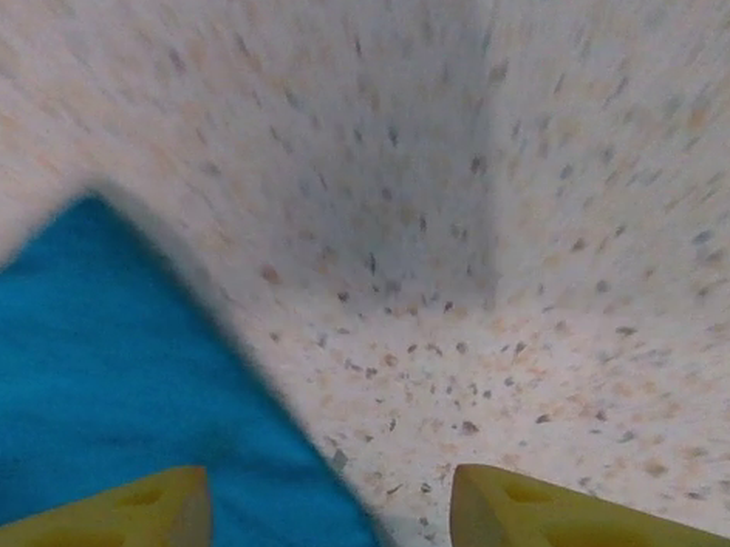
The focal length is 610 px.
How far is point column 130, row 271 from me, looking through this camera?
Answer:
120 millimetres or so.
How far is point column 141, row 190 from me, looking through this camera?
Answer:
120 millimetres or so.
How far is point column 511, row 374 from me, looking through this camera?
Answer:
129 millimetres or so.
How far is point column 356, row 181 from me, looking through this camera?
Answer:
123 millimetres or so.
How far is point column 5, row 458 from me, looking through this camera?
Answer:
122 millimetres or so.
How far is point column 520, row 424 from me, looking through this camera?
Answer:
130 millimetres or so.
